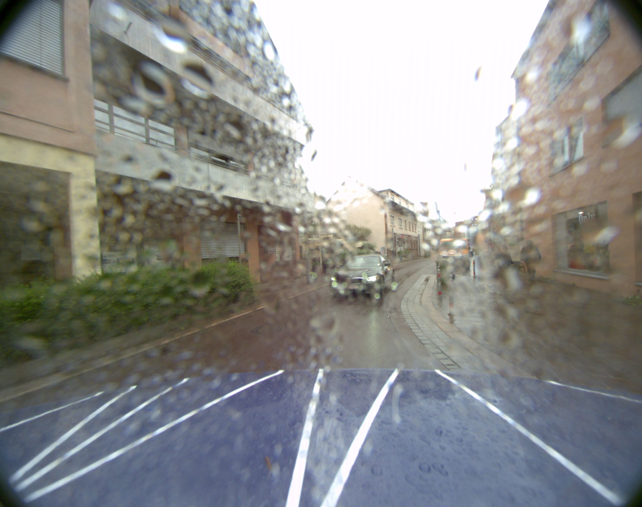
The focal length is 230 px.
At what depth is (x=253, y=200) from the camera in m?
9.09

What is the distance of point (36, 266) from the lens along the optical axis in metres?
6.22

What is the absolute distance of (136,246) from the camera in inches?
279

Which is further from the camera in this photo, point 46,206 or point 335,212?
point 335,212

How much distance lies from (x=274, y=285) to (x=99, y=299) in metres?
7.95

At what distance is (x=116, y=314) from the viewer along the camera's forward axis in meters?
3.95

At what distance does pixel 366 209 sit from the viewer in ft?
91.4

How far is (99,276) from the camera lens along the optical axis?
13.9 ft

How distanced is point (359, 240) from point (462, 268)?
1101cm

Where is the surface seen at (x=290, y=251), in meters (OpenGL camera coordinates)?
(-1.83, 0.26, -13.01)

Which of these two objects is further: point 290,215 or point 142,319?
point 290,215

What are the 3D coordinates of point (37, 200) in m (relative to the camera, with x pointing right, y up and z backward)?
(-6.92, 1.35, -5.47)

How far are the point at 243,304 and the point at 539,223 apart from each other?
42.3 ft

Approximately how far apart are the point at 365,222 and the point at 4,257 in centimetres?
2637

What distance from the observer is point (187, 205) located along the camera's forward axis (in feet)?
27.9

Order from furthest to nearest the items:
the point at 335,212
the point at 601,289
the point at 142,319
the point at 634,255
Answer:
the point at 335,212 → the point at 601,289 → the point at 634,255 → the point at 142,319

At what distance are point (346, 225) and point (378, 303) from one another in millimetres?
22952

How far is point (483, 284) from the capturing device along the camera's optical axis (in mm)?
9801

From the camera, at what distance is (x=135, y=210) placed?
23.7 feet

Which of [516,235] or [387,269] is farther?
[516,235]

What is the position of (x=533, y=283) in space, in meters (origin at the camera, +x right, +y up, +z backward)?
(8.89, -1.16, -9.46)

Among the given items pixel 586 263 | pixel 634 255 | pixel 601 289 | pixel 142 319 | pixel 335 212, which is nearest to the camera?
pixel 142 319

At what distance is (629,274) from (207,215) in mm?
13075
